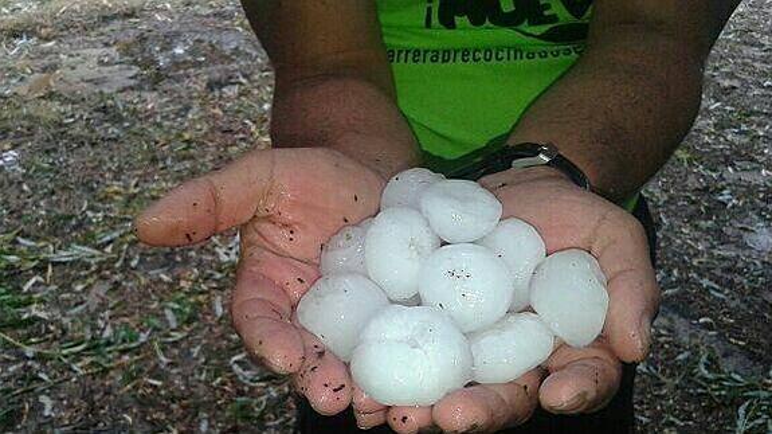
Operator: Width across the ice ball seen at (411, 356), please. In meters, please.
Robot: 0.052m
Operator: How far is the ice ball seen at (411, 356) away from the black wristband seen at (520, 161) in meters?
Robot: 0.134m
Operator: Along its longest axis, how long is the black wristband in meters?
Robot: 0.067m
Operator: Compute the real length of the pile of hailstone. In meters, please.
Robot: 0.140m
